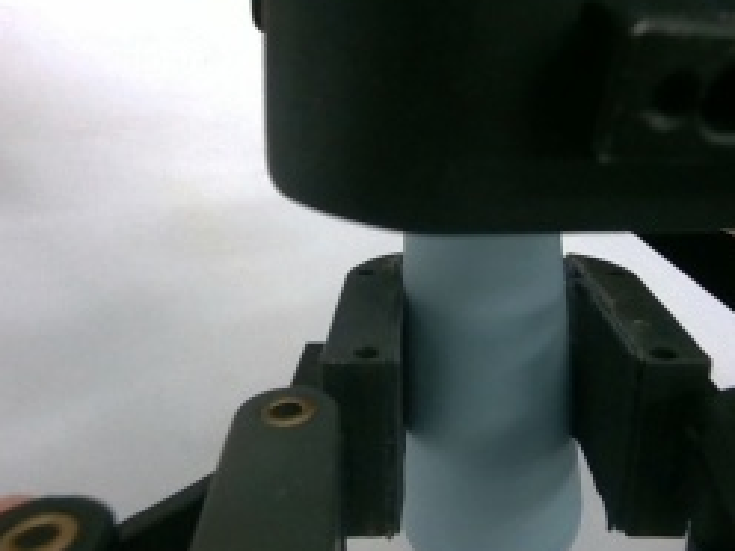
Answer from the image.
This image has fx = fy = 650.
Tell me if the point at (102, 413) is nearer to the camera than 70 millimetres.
no

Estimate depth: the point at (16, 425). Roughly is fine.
approximately 150 millimetres

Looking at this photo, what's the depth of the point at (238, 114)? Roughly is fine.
approximately 302 millimetres

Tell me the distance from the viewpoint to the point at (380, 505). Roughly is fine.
approximately 78 millimetres

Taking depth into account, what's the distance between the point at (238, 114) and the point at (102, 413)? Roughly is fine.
approximately 177 millimetres

